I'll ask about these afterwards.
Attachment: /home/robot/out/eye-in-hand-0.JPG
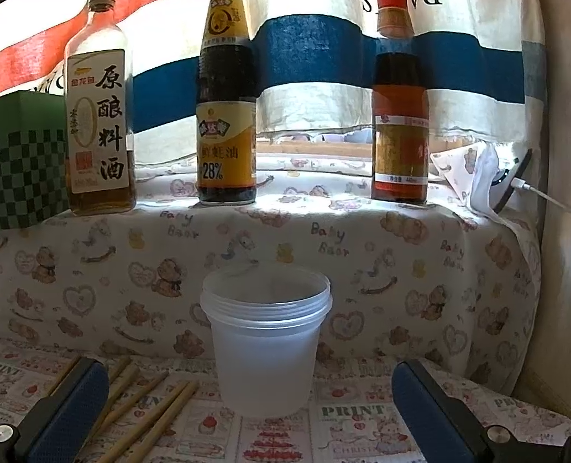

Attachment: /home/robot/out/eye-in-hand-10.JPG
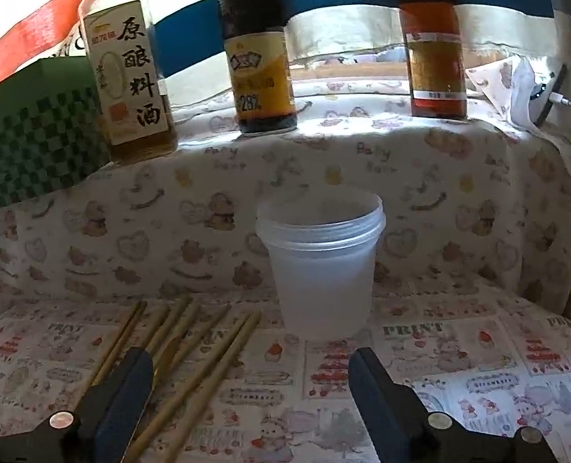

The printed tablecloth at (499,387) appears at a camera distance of 18.6 centimeters.
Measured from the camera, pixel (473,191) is 29.2 centimeters away.
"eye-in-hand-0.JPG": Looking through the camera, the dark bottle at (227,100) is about 29.7 centimeters away.
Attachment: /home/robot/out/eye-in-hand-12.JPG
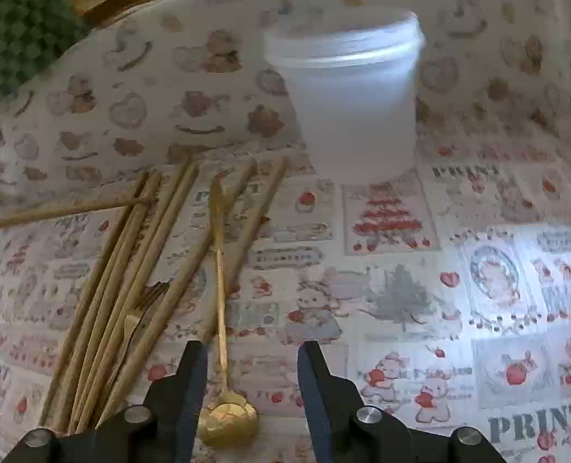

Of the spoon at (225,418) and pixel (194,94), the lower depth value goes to the spoon at (225,418).
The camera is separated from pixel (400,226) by 18.9 centimeters.
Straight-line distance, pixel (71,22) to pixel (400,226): 32.3 centimeters.
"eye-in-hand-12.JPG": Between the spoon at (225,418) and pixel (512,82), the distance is 32.3 centimeters.
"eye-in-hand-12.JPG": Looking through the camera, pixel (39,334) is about 19.3 centimeters away.
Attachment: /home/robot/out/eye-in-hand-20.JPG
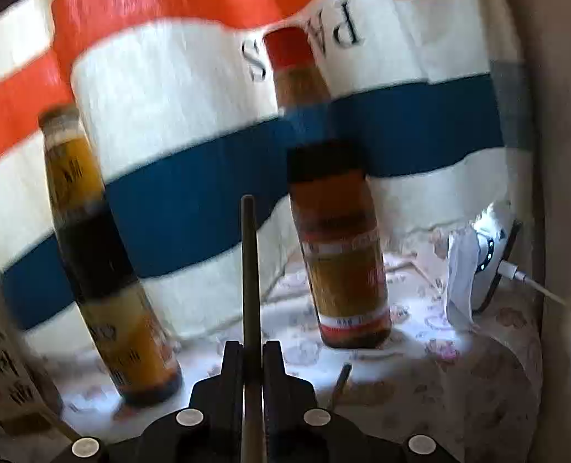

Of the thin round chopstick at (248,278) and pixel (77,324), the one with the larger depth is pixel (77,324).
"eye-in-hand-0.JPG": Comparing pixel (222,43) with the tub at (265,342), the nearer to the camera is the tub at (265,342).
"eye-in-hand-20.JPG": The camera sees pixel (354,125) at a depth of 23.0 centimeters.
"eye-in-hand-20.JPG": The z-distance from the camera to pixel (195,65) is 17.7 centimeters.
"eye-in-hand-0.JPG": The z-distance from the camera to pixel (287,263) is 29.5 centimeters.
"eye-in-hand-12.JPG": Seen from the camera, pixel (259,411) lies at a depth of 13.2 centimeters.
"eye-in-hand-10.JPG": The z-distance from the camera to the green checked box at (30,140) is 24.9 centimeters.
